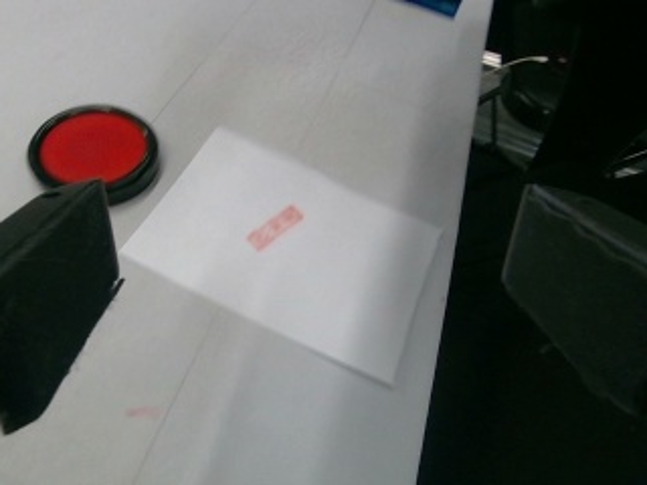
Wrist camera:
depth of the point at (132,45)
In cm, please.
Roughly 30 cm from the viewpoint.
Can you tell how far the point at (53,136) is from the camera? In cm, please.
It's 23 cm away.
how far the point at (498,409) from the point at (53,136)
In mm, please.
~273 mm
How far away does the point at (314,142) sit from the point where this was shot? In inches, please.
11 in or so.
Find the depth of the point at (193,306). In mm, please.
Roughly 208 mm.
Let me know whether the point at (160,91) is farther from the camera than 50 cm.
Nope.
